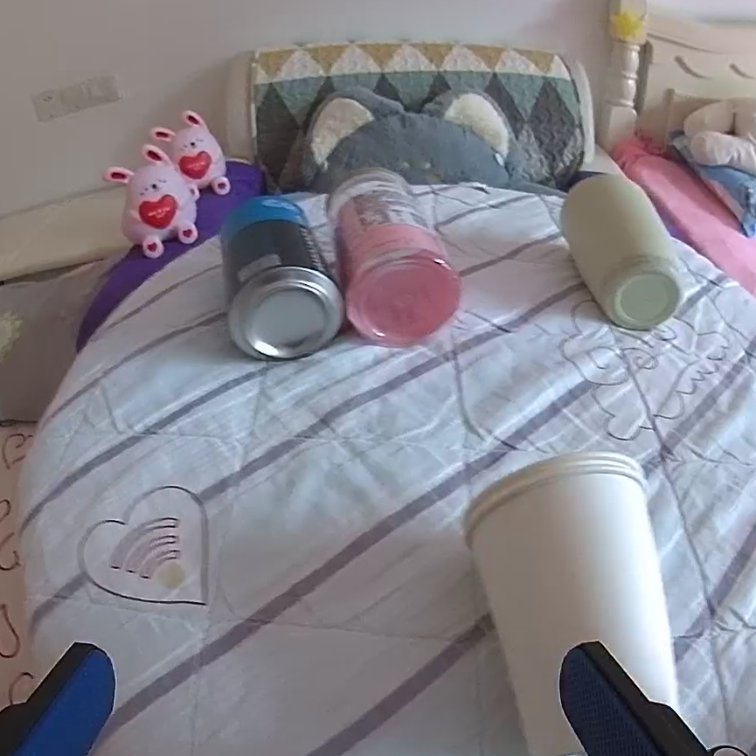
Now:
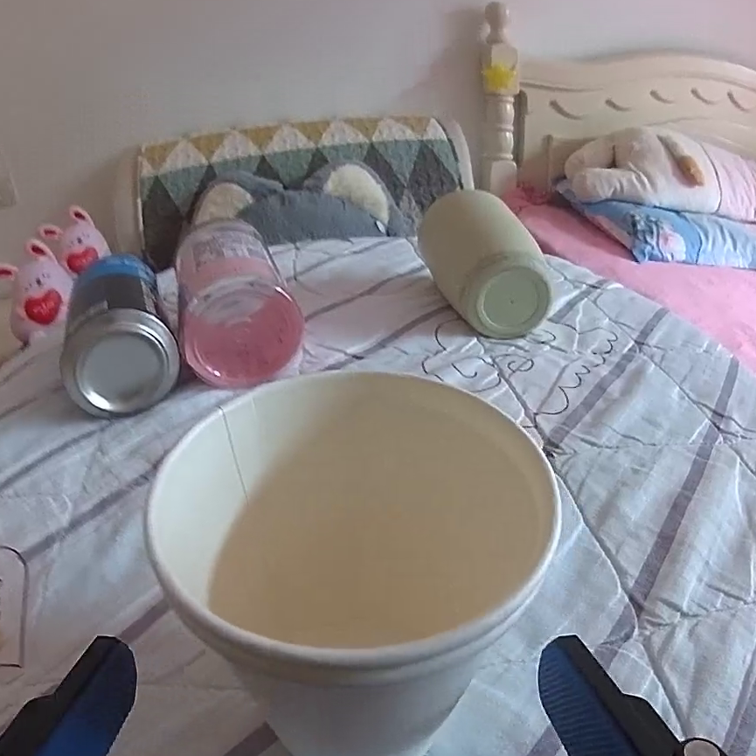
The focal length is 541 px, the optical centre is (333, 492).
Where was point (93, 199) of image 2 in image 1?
[204, 101]
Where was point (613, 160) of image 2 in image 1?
[732, 127]
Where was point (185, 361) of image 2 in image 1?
[347, 317]
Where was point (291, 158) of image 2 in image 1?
[412, 79]
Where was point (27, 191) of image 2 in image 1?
[131, 88]
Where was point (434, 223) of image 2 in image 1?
[579, 205]
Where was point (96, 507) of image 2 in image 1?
[267, 454]
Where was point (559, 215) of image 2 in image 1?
[674, 171]
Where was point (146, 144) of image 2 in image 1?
[260, 50]
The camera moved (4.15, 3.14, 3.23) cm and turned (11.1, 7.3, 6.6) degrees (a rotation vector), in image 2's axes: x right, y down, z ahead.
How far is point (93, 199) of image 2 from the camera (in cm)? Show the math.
Match in image 1: (204, 101)
Lens distortion: too large to triangulate
Depth by eye: about 109.4 cm
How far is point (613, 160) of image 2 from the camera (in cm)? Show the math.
Match in image 1: (732, 127)
Lens distortion: too large to triangulate
Depth by eye: about 95.3 cm
